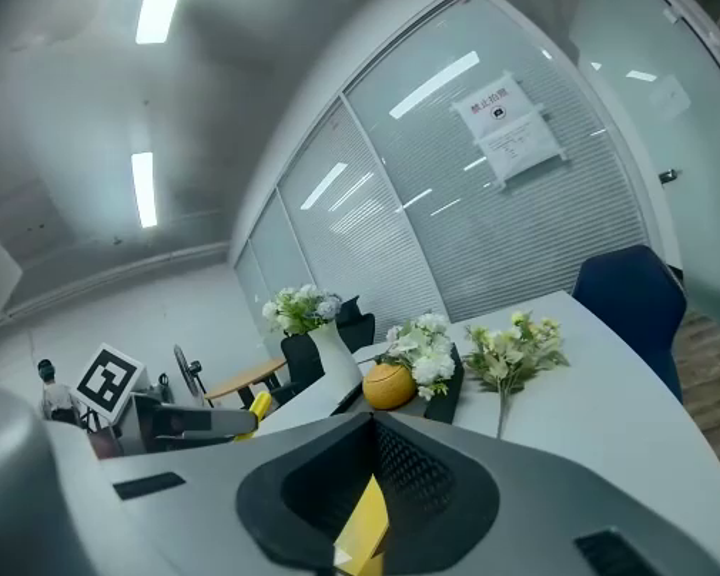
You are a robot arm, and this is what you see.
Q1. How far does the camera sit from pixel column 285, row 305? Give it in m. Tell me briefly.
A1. Approximately 0.48 meters.

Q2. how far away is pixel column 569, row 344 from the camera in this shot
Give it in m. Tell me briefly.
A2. 0.32 meters from the camera.

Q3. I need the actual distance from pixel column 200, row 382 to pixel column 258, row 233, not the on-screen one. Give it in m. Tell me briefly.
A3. 2.22 meters

